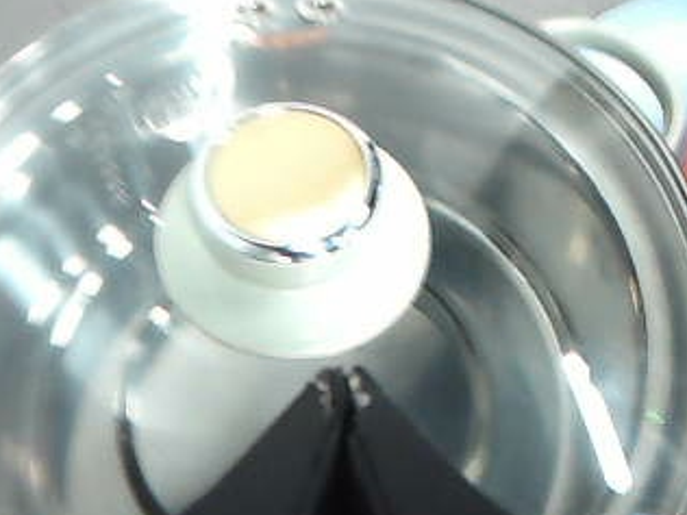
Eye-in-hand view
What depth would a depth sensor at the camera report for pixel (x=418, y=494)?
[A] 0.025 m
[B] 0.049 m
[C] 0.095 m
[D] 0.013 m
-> [C]
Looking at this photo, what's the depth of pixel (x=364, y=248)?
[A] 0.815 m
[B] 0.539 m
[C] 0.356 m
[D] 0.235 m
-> [D]
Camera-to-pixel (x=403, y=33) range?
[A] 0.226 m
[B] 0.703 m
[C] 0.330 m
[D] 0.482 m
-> [C]
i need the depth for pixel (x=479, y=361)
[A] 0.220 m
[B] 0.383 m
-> [B]
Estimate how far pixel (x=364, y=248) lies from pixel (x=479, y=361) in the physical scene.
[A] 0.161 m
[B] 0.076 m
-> [A]
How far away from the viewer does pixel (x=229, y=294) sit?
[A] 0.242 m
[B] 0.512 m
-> [A]
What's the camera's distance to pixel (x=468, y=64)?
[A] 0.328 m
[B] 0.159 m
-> [A]
